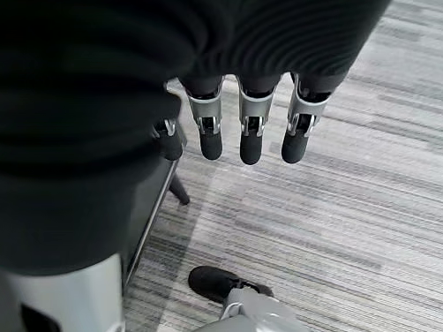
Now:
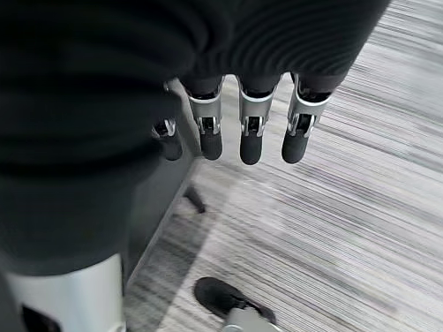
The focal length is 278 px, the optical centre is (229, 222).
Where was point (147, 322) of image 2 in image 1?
[147, 321]
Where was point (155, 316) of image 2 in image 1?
[154, 313]
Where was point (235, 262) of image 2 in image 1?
[226, 248]
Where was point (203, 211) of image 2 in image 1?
[188, 202]
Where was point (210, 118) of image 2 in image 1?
on the gripper
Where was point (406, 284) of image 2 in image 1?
[386, 242]
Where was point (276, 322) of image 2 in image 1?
[273, 296]
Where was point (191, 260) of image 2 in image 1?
[182, 252]
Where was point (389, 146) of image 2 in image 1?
[353, 116]
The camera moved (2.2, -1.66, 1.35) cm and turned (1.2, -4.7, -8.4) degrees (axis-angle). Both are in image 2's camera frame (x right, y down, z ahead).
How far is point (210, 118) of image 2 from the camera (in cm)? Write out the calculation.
Same point in image 1: it moves with the camera, so can't triangulate
Depth by eye: about 15.8 cm
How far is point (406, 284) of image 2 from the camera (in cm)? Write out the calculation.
Same point in image 1: (386, 242)
Lens distortion: small
Without the rotation = (386, 242) rotated by (-1.2, 4.7, 8.4) degrees = (413, 275)
Disparity in y = 275 - 284 = -9 px, too small to triangulate
Depth by eye: about 54.8 cm
